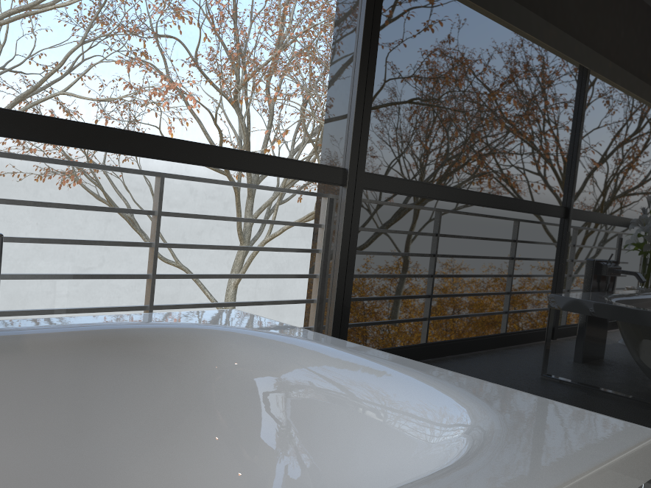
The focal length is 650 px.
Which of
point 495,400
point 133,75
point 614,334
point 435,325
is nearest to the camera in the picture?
point 495,400

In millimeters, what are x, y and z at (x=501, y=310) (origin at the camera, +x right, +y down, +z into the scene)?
(750, 282, 2778)

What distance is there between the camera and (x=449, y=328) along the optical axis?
295 centimetres

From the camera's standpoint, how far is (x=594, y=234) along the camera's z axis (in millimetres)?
2520

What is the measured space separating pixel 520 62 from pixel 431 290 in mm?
1065

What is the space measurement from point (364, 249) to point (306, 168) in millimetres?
514

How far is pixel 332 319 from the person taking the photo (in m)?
3.37

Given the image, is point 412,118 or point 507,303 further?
point 412,118

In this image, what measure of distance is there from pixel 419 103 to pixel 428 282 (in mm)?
851

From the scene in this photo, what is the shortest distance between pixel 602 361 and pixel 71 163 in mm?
4398

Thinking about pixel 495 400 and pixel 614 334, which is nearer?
pixel 495 400

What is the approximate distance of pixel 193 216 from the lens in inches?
243

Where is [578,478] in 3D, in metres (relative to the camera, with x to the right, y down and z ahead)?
(0.37, 0.35, 0.97)

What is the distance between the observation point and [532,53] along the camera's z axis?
2725mm

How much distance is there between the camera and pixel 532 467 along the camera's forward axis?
988 millimetres

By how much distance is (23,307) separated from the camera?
143 inches

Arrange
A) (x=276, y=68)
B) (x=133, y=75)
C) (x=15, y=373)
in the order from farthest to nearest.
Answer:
(x=276, y=68), (x=133, y=75), (x=15, y=373)

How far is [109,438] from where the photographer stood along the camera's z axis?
158 centimetres

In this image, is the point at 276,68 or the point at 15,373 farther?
the point at 276,68

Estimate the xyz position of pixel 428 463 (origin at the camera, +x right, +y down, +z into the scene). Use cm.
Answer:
(20, 42, 125)

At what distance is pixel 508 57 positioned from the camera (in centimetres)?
280

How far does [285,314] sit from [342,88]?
351 centimetres

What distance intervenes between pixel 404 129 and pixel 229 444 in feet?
6.40
